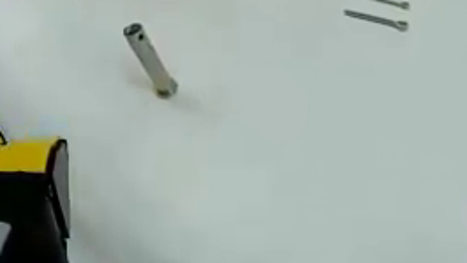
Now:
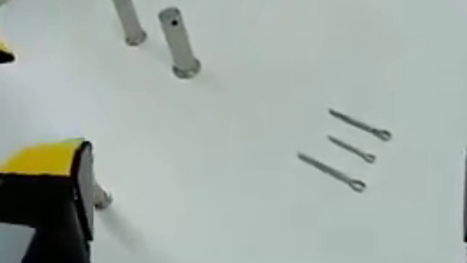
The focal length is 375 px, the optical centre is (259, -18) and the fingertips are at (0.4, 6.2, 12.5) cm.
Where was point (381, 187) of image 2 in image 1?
[420, 26]
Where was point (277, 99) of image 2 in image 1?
out of view
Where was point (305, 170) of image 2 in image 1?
[352, 21]
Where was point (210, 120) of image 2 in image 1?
[255, 2]
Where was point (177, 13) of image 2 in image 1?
out of view
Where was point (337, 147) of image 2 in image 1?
[374, 2]
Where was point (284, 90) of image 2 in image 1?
out of view
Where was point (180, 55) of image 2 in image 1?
out of view
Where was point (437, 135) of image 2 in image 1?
out of view
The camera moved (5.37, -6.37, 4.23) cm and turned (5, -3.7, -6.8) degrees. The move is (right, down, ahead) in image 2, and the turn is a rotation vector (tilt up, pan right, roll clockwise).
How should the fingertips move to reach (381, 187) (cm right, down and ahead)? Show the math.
Match in image 1: (420, 26)
Lens distortion: too large to triangulate
Estimated depth ~ 21.1 cm
Right of the camera ~ 8.1 cm
Down from the camera ~ 13.5 cm
Offset = (right, down, depth) - fingertips = (8.1, 13.5, 21.1) - (0.4, 6.2, 12.5) = (7.7, 7.3, 8.6) cm
Between the fingers? no
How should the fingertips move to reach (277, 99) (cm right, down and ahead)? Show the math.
Match in image 1: out of view, so can't triangulate
Estimated depth ~ 29.5 cm
Right of the camera ~ 1.5 cm
Down from the camera ~ 9.6 cm
Offset = (right, down, depth) - fingertips = (1.5, 9.6, 29.5) - (0.4, 6.2, 12.5) = (1.1, 3.4, 17.0) cm
Between the fingers? no
